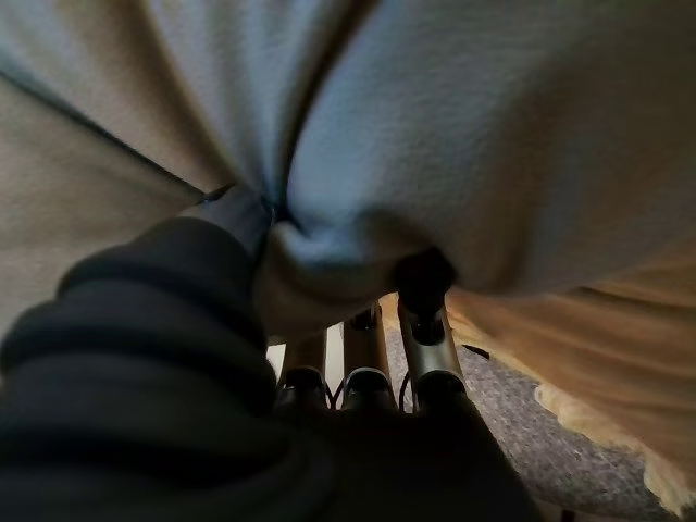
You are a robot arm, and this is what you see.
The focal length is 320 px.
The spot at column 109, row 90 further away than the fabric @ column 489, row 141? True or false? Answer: true
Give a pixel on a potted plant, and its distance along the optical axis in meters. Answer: potted plant not visible
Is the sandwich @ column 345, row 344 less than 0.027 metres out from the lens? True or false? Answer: sandwich not visible
